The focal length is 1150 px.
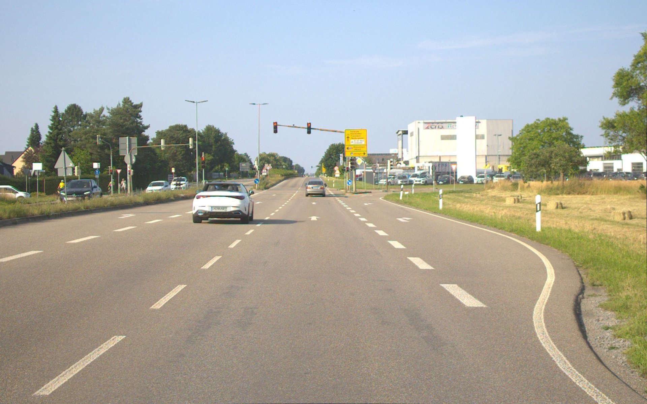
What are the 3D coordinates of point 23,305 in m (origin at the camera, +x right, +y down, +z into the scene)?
(-3.46, 1.24, 13.41)

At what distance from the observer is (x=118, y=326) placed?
11.6 metres

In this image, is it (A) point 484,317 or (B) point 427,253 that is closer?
(A) point 484,317

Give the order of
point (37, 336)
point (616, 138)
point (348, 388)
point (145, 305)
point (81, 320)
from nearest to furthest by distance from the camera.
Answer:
point (348, 388)
point (37, 336)
point (81, 320)
point (145, 305)
point (616, 138)

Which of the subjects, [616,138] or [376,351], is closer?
[376,351]

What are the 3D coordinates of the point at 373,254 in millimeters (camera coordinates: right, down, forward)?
(1060, 1143, 23386)

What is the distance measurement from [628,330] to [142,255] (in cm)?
1197

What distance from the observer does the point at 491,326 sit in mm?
11826

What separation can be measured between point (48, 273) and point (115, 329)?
6.61m

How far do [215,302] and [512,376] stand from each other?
573cm

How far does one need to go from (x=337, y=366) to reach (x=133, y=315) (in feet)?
12.5

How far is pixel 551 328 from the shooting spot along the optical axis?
11.9m

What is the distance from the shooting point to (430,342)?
35.3ft

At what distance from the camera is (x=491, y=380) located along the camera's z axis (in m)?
8.73

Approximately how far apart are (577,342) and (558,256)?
42.6 ft

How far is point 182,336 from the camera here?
10969mm

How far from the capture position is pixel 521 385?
8558 millimetres

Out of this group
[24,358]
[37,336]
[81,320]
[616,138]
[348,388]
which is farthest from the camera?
[616,138]

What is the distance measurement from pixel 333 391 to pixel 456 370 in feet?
4.80

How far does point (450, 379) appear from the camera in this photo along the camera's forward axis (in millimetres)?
8812

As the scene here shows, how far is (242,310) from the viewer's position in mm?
13189

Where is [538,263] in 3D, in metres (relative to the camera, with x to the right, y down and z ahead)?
(4.04, 1.21, 21.45)

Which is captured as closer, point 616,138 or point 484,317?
point 484,317
